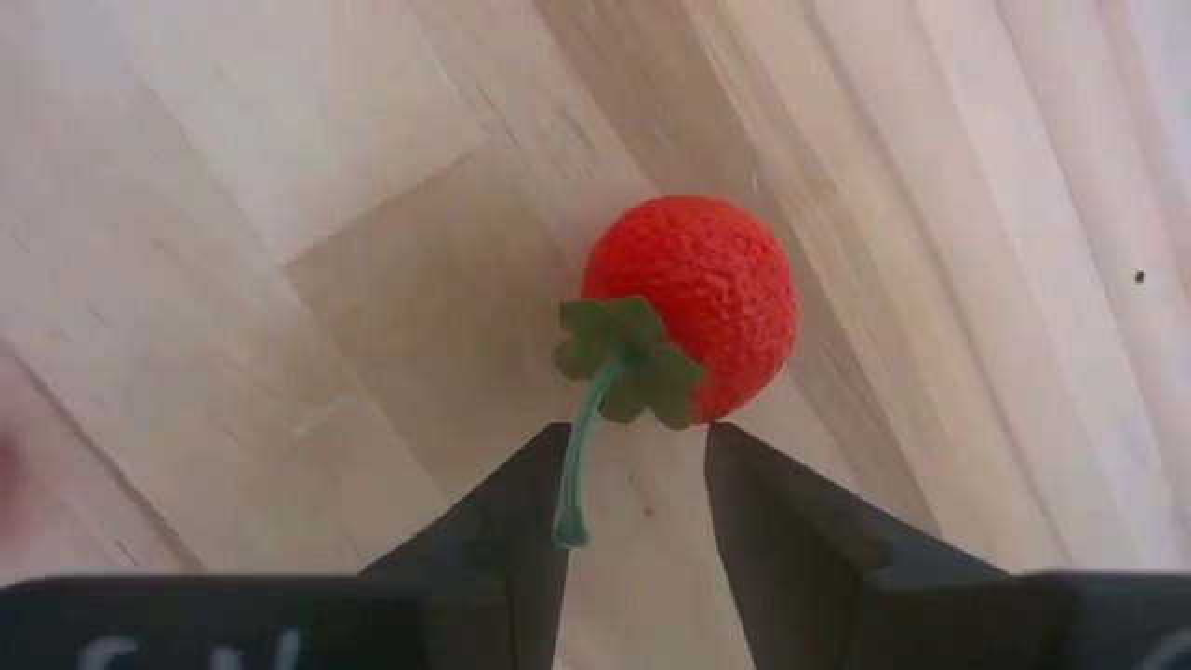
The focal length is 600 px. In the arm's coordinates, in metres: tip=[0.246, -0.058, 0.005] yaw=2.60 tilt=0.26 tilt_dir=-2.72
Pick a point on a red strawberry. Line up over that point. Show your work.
Red strawberry: pixel (698, 296)
Going straight down, the gripper lands at: (627, 412)
Gap right in the image ≈ 0.005 m
Gap up in the image ≈ 0.027 m
Image right, in the arm's axes = (cos(yaw), sin(yaw)) = (cos(2.60), sin(2.60)) = (-0.857, 0.516)
Image up, in the arm's axes = (-sin(yaw), cos(yaw)) = (-0.516, -0.857)
Move = gap right × image right + gap up × image up = 0.005 × (-0.857, 0.516) + 0.027 × (-0.516, -0.857) = (-0.018, -0.021) m
Target = tip + move = (0.246, -0.058) + (-0.018, -0.021) = (0.228, -0.079) m
Distance to move = √((-0.018)² + (-0.021)²) = 0.028 m
Lined up to begin with (within 0.02 m)? 0.028 ≥ 0.02, so no
